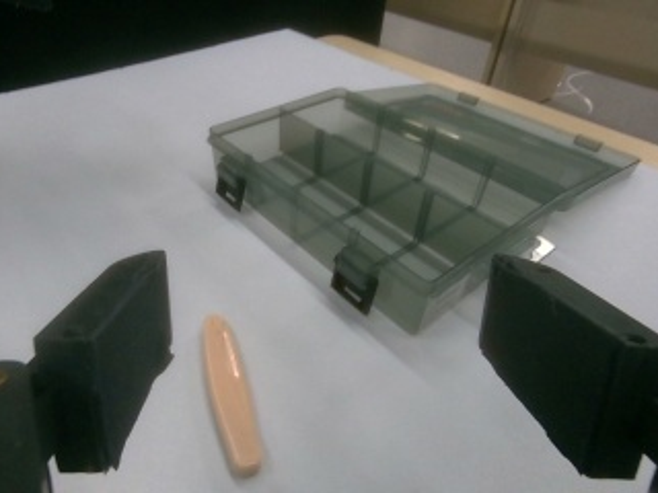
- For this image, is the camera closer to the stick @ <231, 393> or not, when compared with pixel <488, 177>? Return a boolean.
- true
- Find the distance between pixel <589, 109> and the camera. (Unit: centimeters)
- I'd estimate 201cm.
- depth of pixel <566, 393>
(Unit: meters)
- Approximately 0.08m.
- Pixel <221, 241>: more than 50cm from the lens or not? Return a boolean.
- false
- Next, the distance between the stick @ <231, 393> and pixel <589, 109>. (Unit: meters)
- About 2.24m apart.
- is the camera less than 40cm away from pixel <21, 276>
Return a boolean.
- true
